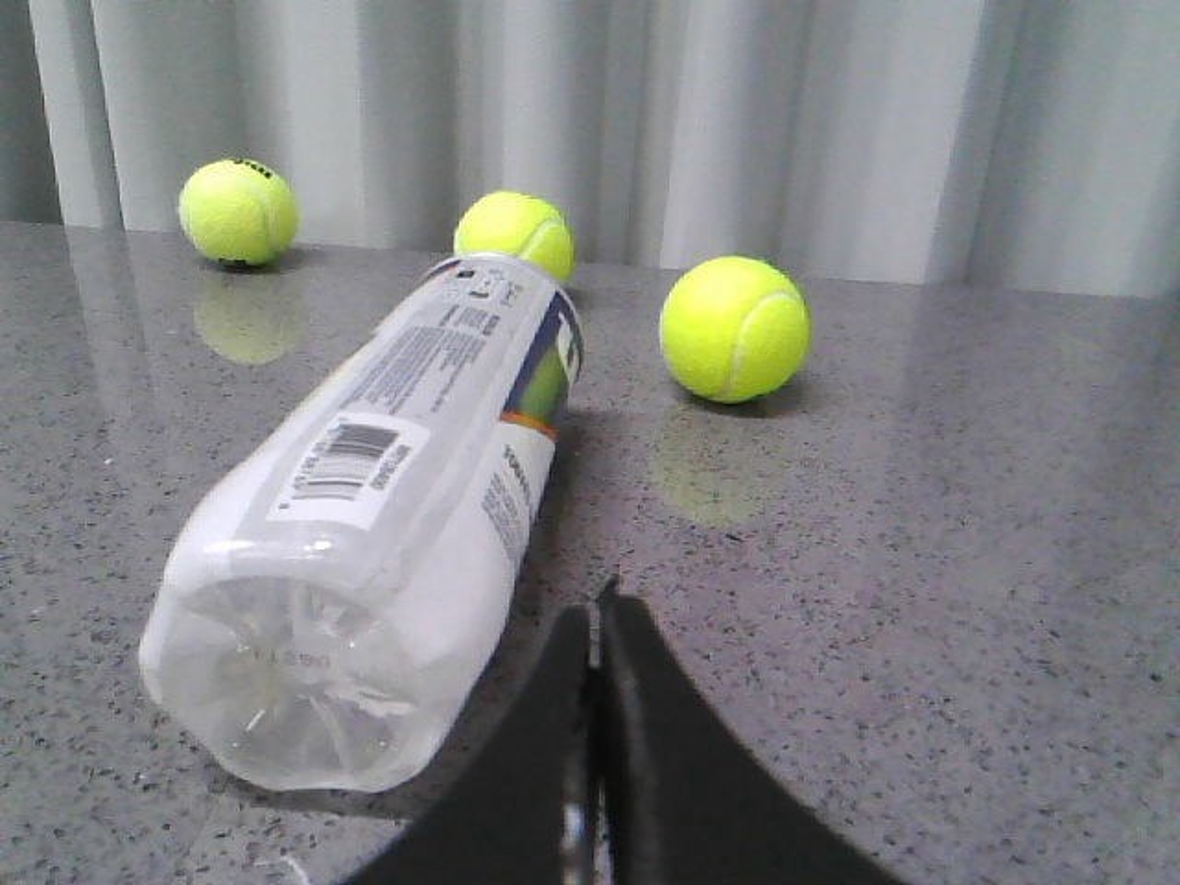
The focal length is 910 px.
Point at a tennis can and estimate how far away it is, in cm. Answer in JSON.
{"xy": [378, 517], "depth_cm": 18.3}
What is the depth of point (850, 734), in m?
0.230
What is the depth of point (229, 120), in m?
0.632
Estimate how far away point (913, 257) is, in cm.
62.4
